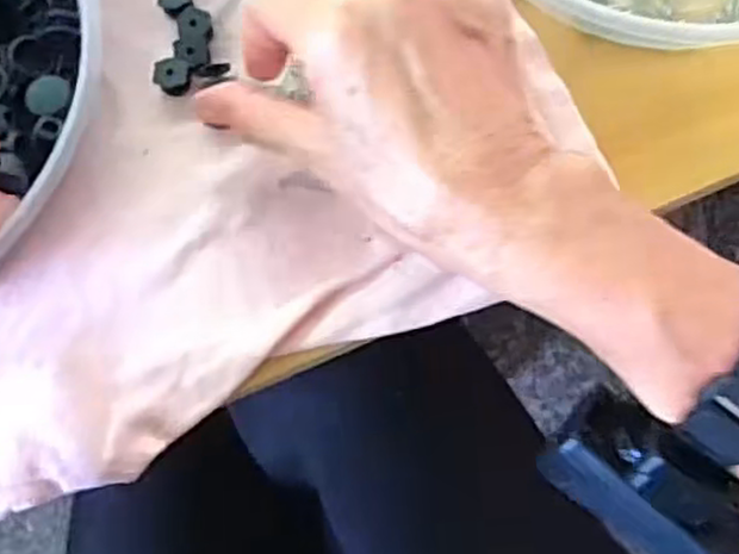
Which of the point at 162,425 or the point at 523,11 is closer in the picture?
the point at 162,425

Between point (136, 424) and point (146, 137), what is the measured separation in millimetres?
111

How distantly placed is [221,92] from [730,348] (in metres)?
0.186

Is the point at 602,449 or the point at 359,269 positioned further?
the point at 359,269

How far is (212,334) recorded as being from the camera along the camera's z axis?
11.97 inches

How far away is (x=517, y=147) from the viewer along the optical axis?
0.252 m

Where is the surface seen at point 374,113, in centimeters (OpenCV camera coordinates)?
(0.2, -4.9, 24.9)

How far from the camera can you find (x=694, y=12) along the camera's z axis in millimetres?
339

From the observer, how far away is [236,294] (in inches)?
12.28

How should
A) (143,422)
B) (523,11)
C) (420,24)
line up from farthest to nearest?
1. (523,11)
2. (143,422)
3. (420,24)

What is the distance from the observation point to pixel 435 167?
0.246 metres

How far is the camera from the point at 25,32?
0.318 metres

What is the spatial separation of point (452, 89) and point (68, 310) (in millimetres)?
161

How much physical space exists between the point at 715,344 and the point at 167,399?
18.1 cm

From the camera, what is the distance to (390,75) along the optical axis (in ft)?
0.808

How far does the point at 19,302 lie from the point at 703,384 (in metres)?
0.235

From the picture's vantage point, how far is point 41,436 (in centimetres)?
29.3

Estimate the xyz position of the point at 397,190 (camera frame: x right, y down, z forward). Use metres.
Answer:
(0.009, -0.027, 0.255)

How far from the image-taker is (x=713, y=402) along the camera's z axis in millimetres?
245

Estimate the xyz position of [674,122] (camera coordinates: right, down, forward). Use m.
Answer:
(0.130, -0.066, 0.353)

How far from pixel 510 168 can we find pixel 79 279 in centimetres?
16.6

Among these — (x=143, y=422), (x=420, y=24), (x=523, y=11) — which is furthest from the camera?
(x=523, y=11)
